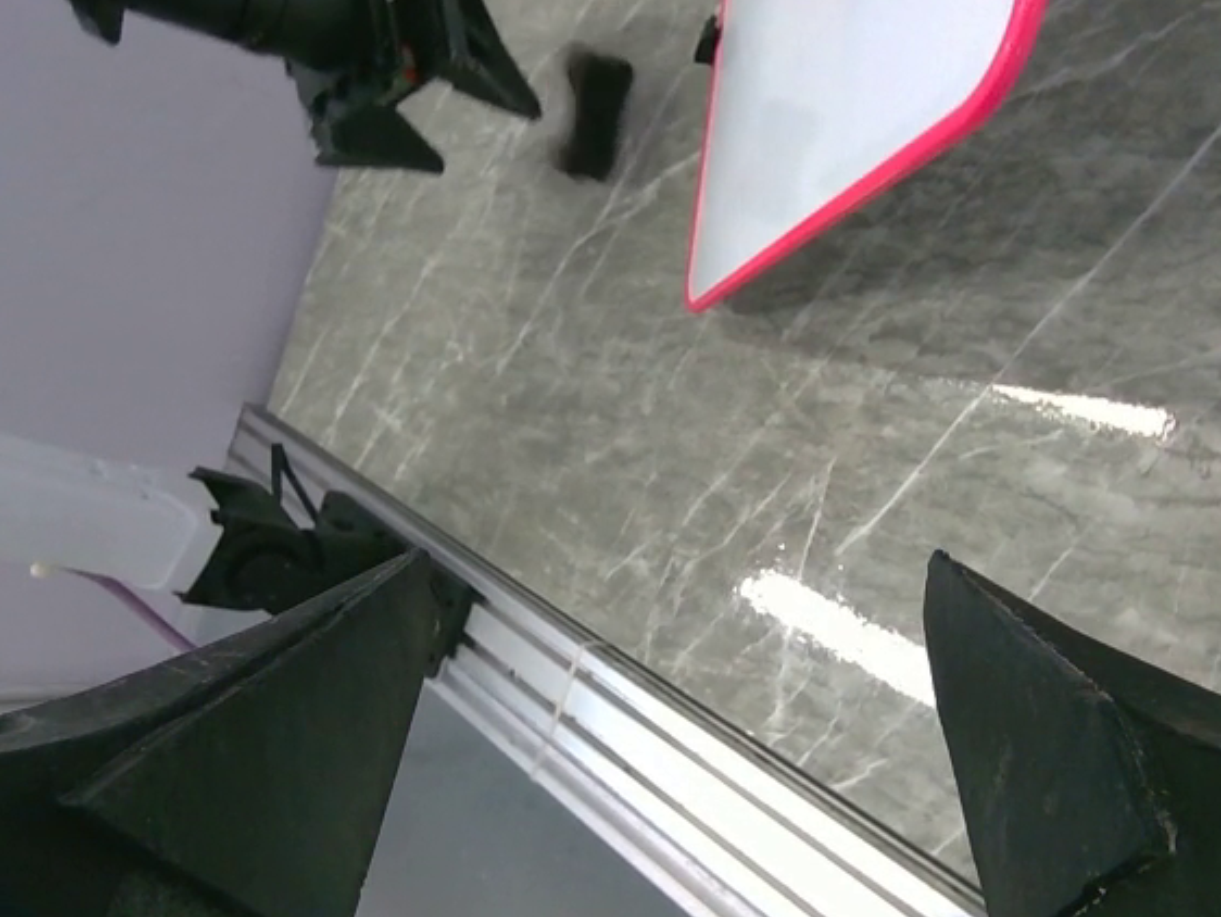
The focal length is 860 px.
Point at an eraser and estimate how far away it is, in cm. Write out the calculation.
Pixel: (589, 109)
Opposite edges: (582, 180), (602, 55)
Span in the image = √((602 - 582)² + (180 - 55)²) = 127 px
True span ≈ 8.8 cm
Distance = focal length × true span / span in the image = 860 × 8.8 / 127 = 59.6 cm
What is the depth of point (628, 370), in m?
0.522
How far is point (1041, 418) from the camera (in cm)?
37.2
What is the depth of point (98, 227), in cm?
67.7
